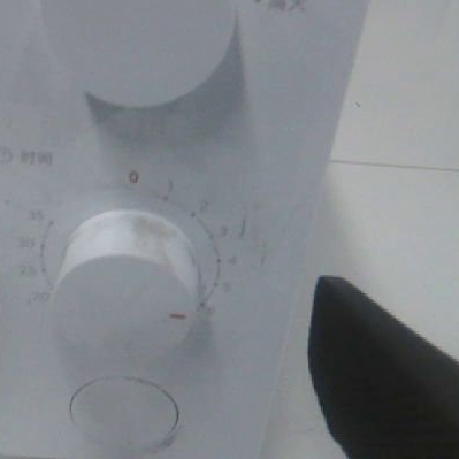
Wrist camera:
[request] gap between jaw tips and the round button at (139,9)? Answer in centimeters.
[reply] The round button at (139,9) is 6.8 centimetres away.
